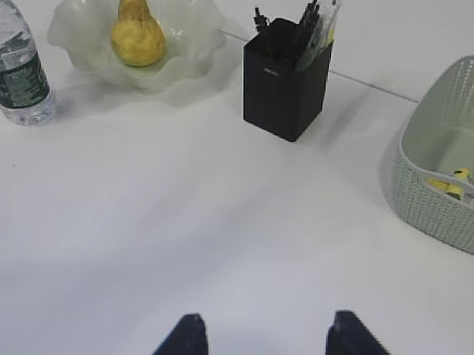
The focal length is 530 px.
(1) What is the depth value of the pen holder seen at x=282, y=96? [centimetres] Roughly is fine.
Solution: It's roughly 58 cm from the lens.
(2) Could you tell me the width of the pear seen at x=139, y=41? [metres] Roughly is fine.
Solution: That'd be about 0.06 m.
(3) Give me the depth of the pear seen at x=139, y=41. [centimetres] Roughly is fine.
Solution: It's about 66 cm away.
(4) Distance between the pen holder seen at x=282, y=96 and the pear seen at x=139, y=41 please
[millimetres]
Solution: Somewhere around 212 mm.
